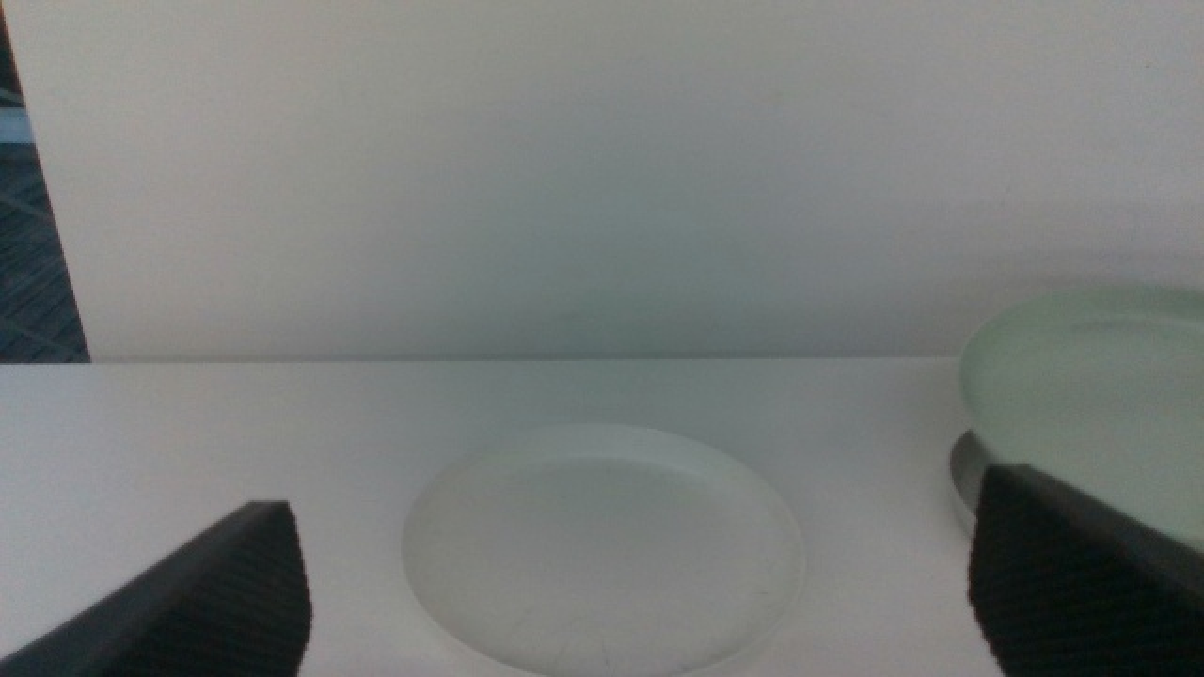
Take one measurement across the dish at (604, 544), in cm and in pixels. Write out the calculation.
True size ≈ 18.6 cm
Opposite edges: (403, 551), (802, 551)
Size in the image = 802 - 403 = 399 px
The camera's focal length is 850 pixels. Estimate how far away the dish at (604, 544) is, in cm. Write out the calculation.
Depth = focal length * true size / size in the image = 850 * 18.6 / 399 = 39.6 cm
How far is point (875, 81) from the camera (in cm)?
58.5
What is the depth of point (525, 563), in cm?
39.7
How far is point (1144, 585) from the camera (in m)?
0.084
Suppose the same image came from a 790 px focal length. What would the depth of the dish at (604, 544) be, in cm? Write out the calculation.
Depth = focal length * true size / size in the image = 790 * 18.6 / 399 = 36.8 cm
